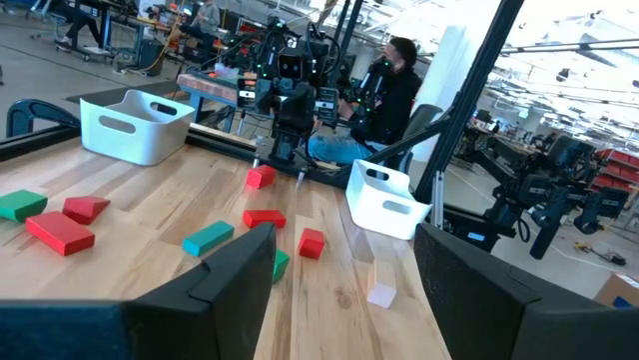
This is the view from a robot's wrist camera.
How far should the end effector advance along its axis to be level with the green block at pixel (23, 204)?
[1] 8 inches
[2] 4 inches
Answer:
1
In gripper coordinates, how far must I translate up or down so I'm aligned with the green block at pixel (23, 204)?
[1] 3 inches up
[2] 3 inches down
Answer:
2
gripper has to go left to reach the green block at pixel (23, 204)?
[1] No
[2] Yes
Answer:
2
